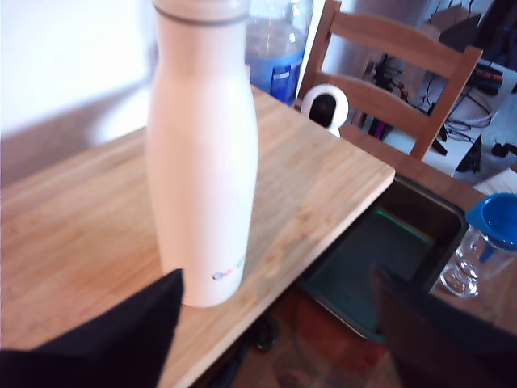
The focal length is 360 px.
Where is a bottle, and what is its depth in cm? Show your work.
Position in the image: (201, 162)
Edge pixels: (145, 153), (258, 153)
Apparent size = 258 - 145 = 113 px
Real size ≈ 6.4 cm
Distance from the camera = focal length × real size / apparent size = 360 × 6.4 / 113 = 20.4 cm
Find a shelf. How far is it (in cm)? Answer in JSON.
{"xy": [324, 186], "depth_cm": 42.7}
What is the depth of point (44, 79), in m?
0.467
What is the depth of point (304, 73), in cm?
86.9
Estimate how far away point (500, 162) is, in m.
1.826
